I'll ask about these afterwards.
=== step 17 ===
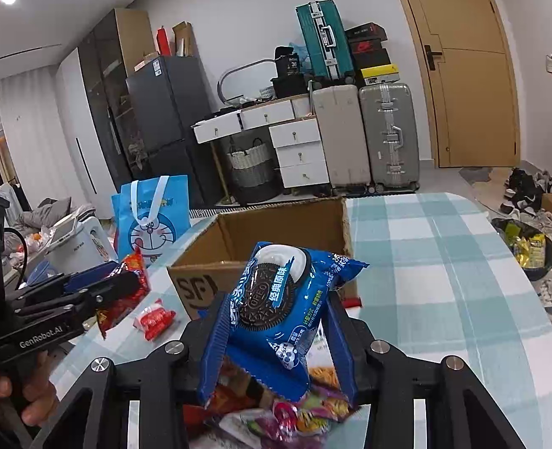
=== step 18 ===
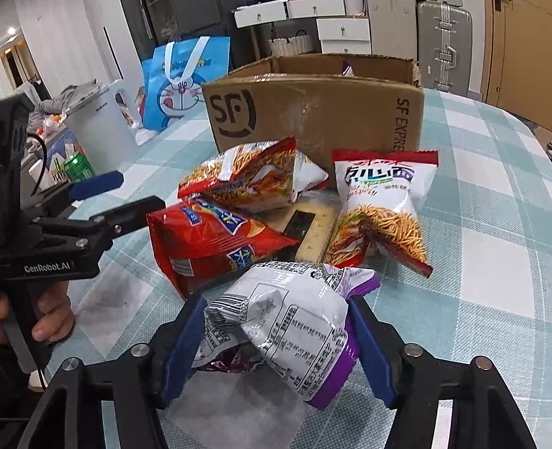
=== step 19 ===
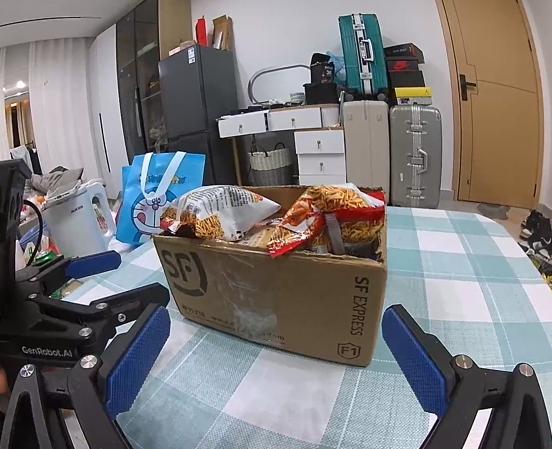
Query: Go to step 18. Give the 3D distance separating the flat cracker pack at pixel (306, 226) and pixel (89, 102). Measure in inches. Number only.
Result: 24.2
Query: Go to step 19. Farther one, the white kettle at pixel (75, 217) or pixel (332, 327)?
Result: white kettle at pixel (75, 217)
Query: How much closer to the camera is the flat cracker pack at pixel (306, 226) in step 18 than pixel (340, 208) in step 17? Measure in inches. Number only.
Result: 5.5
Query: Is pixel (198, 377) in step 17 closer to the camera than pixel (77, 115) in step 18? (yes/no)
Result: Yes
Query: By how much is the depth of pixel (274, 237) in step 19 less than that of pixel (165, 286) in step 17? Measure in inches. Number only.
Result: 11.2
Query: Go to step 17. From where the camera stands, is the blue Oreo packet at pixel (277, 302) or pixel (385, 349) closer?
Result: pixel (385, 349)
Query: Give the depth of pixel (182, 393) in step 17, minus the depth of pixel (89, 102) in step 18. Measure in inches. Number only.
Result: -15.4
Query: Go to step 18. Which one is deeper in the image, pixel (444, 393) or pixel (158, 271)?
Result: pixel (158, 271)
